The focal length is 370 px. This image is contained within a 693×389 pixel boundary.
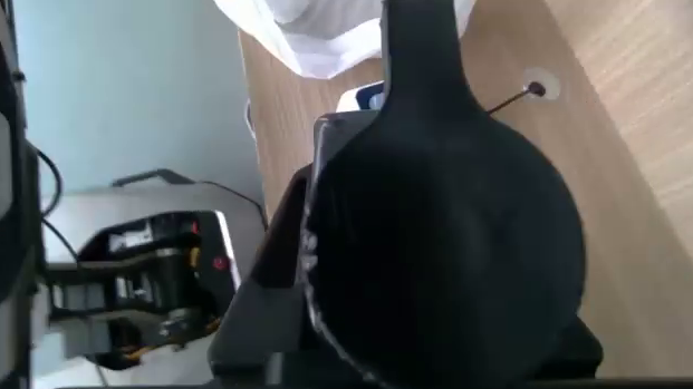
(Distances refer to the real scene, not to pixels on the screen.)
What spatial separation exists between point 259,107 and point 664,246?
0.523m

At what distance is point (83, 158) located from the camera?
3.643 ft

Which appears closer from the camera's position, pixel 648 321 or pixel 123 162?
pixel 648 321

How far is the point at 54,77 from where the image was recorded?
1.176 m

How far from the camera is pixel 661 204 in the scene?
0.449m

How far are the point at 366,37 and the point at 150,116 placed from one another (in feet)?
3.280

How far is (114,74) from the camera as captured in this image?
4.004 ft

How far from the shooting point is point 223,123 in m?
1.224

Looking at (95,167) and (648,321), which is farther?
(95,167)

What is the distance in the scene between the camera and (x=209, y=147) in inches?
46.38

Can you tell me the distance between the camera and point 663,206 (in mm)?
447

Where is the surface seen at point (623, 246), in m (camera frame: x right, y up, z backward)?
(0.342, -0.065, -0.451)

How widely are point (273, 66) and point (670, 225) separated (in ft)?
1.716

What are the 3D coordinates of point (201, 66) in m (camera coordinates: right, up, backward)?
(-0.517, 0.459, -1.299)

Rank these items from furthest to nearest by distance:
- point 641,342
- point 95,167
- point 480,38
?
1. point 95,167
2. point 480,38
3. point 641,342

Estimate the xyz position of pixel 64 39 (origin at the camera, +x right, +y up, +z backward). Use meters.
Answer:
(-0.952, 0.523, -1.218)

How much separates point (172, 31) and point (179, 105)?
321 millimetres

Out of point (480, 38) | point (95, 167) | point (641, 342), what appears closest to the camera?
point (641, 342)

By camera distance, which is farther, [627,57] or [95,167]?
[95,167]

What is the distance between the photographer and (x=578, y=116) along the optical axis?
20.57 inches

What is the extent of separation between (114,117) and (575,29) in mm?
1256

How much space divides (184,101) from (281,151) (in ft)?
3.196

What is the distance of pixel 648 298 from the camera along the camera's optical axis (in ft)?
1.412
